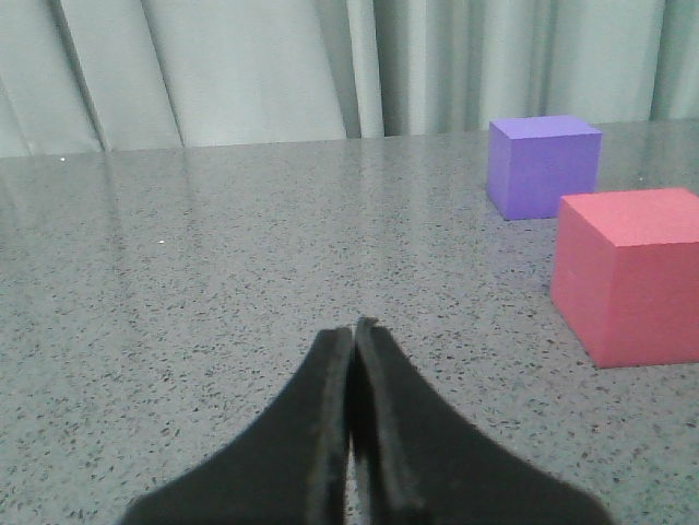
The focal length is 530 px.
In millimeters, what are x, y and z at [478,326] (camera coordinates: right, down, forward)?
(64, 44, 266)

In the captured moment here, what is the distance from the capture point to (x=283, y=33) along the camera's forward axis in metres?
0.589

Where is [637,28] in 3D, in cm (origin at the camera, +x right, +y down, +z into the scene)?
(31.2, -22.7, 58.7)

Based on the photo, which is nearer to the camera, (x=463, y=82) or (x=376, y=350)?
(x=376, y=350)

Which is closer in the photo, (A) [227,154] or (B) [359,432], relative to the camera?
(B) [359,432]

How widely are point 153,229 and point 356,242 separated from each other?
0.163 m

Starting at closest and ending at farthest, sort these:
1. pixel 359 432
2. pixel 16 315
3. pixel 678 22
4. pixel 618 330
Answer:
pixel 359 432 < pixel 618 330 < pixel 16 315 < pixel 678 22

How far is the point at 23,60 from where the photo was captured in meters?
0.594

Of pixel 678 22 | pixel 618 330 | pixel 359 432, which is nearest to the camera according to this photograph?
pixel 359 432

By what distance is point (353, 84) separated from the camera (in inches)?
24.75

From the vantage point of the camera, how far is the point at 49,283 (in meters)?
0.340

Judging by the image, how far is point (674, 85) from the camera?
618 mm

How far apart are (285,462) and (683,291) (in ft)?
0.677

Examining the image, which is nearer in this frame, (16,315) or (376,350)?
(376,350)

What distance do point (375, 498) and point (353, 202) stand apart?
0.366 metres

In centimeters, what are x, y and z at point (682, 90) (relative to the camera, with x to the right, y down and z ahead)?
(37.8, -16.8, 61.5)

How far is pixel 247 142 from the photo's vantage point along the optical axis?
641mm

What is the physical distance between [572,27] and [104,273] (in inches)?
21.58

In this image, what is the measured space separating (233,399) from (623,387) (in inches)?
6.38

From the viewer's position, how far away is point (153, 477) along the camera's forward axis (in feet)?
0.639

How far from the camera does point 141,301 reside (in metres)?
0.312

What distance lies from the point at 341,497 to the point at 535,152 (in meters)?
0.327

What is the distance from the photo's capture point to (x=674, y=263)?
211 millimetres
